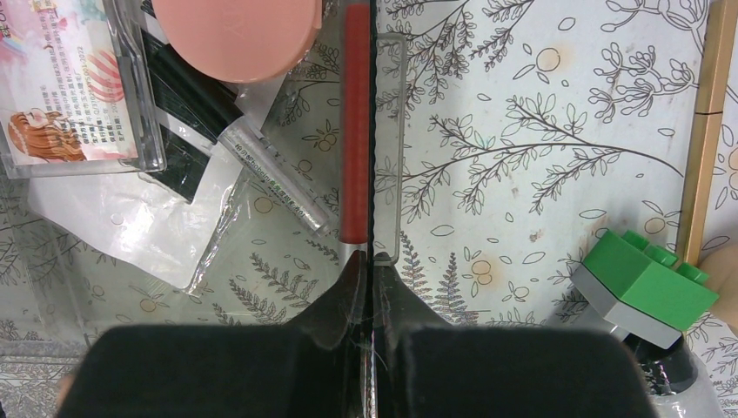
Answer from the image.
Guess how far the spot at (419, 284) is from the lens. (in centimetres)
roughly 18 cm

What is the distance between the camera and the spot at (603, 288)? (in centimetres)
roughly 16 cm

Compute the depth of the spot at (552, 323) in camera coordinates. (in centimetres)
roughly 19 cm

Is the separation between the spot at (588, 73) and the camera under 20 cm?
yes

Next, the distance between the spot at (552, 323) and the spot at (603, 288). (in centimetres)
roughly 4 cm

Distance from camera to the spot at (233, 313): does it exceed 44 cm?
no

